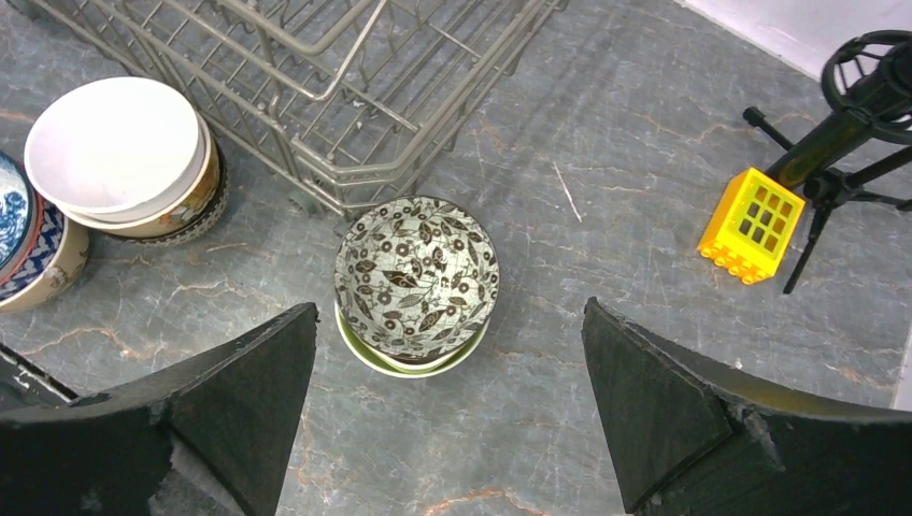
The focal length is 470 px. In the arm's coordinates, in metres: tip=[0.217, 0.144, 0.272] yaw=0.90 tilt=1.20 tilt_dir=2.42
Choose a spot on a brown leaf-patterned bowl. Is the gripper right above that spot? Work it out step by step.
Brown leaf-patterned bowl: pixel (416, 274)
Going straight down, the gripper lands at: (422, 363)
Gap right in the image ≈ -0.004 m
Gap up in the image ≈ 0.074 m
Image right, in the arm's axes = (cos(yaw), sin(yaw)) = (cos(0.90), sin(0.90)) = (0.622, 0.783)
Image up, in the arm's axes = (-sin(yaw), cos(yaw)) = (-0.783, 0.622)
Move = gap right × image right + gap up × image up = -0.004 × (0.622, 0.783) + 0.074 × (-0.783, 0.622) = (-0.060, 0.043) m
Target = tip + move = (0.217, 0.144) + (-0.060, 0.043) = (0.157, 0.187) m
Distance to move = √((-0.060)² + 0.043²) = 0.074 m
Lined up (within 0.02 m)? 0.074 ≥ 0.02, so no
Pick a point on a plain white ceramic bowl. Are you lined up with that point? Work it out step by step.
Plain white ceramic bowl: pixel (115, 139)
Going straight down, the gripper lands at: (422, 363)
Gap right in the image ≈ -0.218 m
Gap up in the image ≈ 0.150 m
Image right, in the arm's axes = (cos(yaw), sin(yaw)) = (cos(0.90), sin(0.90)) = (0.622, 0.783)
Image up, in the arm's axes = (-sin(yaw), cos(yaw)) = (-0.783, 0.622)
Move = gap right × image right + gap up × image up = -0.218 × (0.622, 0.783) + 0.150 × (-0.783, 0.622) = (-0.253, -0.077) m
Target = tip + move = (0.217, 0.144) + (-0.253, -0.077) = (-0.036, 0.067) m
Distance to move = √((-0.253)² + (-0.077)²) = 0.264 m
Lined up (within 0.02 m)? 0.264 ≥ 0.02, so no
